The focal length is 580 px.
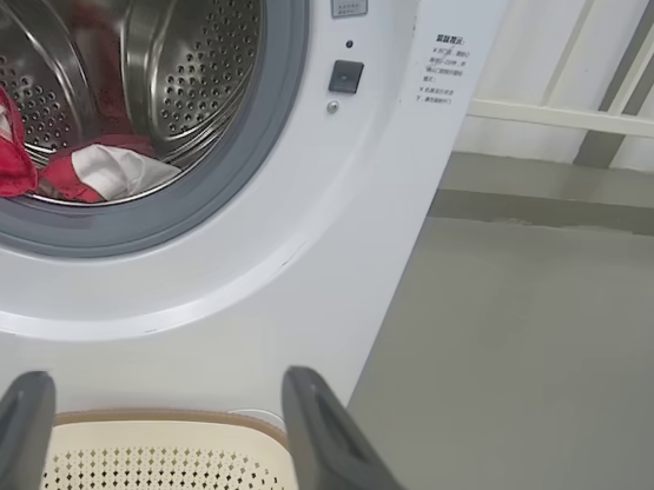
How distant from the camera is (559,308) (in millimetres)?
1180

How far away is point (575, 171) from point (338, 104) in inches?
55.53

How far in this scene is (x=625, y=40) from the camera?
1.562 m

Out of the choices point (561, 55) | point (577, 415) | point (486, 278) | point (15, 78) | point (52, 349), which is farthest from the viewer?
point (561, 55)

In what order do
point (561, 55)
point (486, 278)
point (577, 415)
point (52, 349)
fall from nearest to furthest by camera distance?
point (52, 349), point (577, 415), point (486, 278), point (561, 55)

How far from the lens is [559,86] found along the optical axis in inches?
60.16

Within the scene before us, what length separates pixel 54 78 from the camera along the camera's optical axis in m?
0.664

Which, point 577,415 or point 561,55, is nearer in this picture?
point 577,415

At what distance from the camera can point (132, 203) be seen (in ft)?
1.589

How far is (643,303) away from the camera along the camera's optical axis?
4.143 feet

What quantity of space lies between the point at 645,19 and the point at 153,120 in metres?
1.278

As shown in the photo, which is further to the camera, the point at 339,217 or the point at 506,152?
the point at 506,152

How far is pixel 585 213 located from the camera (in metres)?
1.553

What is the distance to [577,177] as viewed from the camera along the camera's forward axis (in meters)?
1.690

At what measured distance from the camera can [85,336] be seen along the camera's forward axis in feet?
1.568

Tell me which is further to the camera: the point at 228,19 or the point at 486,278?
the point at 486,278

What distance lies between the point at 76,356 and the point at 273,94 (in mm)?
285

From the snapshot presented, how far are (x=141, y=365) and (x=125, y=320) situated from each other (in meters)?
0.050

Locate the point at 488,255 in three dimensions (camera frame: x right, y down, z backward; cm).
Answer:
(32.1, 2.7, -131.2)

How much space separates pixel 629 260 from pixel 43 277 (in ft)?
4.261

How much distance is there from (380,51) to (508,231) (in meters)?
1.065

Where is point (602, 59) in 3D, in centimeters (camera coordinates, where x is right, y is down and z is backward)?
(62.5, -42.8, -157.4)

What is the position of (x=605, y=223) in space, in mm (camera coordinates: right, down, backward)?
(639, -44, -1574)
